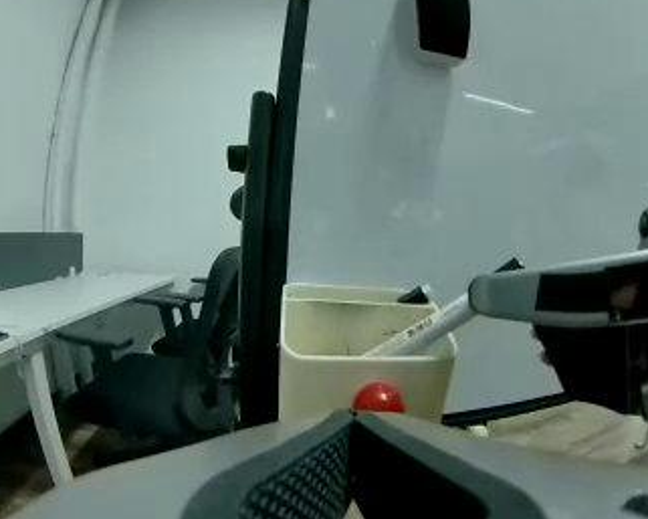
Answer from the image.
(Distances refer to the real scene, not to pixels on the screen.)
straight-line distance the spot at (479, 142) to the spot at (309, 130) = 17.3 cm
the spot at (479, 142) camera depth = 28.0 cm
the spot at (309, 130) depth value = 26.2 cm
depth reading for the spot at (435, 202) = 28.0 cm
